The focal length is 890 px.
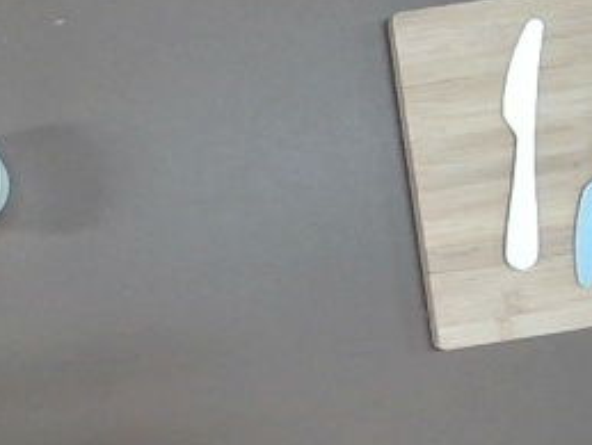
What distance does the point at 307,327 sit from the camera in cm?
63.6

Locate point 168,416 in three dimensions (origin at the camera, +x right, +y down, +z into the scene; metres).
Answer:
(-0.092, 0.140, 0.624)

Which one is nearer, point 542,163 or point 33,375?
point 33,375

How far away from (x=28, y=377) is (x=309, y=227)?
228 millimetres

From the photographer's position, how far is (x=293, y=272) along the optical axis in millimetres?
635

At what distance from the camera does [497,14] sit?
25.56 inches

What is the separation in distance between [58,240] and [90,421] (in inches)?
5.17

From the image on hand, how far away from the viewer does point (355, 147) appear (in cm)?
64.1

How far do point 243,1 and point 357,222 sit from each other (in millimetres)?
176

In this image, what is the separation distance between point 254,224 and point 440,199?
132 mm

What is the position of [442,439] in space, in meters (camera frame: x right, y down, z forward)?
(0.106, 0.159, 0.648)

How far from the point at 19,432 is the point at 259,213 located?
0.233 meters

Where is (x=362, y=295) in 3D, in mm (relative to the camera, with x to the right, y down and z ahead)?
(46, 53, 641)

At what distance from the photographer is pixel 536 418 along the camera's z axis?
0.656 metres

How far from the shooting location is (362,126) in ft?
2.105

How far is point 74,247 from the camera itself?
0.617m

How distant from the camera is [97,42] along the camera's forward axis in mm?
619

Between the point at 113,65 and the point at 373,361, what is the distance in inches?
11.07

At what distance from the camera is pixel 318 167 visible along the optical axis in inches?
25.12
